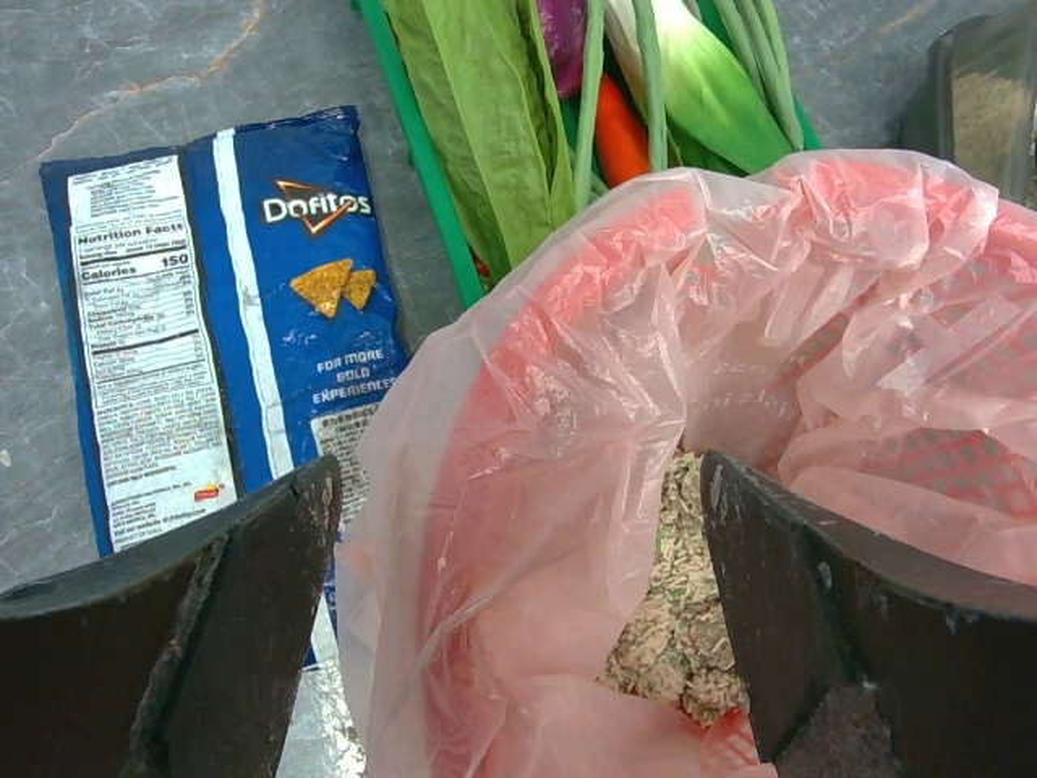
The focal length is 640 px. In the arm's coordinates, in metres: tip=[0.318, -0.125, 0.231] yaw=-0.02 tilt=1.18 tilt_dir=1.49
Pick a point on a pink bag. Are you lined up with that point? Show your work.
Pink bag: at (815, 320)
Where the gripper would land if lowered vertically: (518, 473)
Error right in the picture ≈ 0.115 m
Error up in the picture ≈ 0.065 m
Picture right, in the arm's axes = (cos(yaw), sin(yaw)) = (cos(-0.02), sin(-0.02)) = (1.000, -0.020)
Picture up, in the arm's axes = (-sin(yaw), cos(yaw)) = (0.020, 1.000)
Move = error right × picture right + error up × picture up = 0.115 × (1.000, -0.020) + 0.065 × (0.020, 1.000) = (0.116, 0.063) m
New position = tip + move = (0.318, -0.125) + (0.116, 0.063) = (0.434, -0.062) m
Distance to move = √(0.116² + 0.063²) = 0.132 m
Lined up (within 0.02 m)? 0.132 ≥ 0.02, so no
